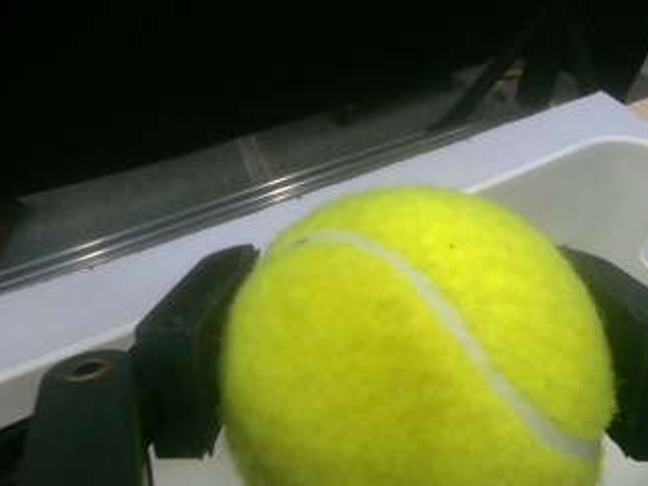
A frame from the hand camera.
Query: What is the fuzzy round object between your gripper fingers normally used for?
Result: Playing tennis
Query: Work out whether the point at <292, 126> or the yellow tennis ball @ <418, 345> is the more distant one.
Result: My answer is the point at <292, 126>.
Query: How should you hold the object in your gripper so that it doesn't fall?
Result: Grip it firmly from both sides
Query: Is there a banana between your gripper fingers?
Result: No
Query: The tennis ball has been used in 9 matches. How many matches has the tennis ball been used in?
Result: 9 matches
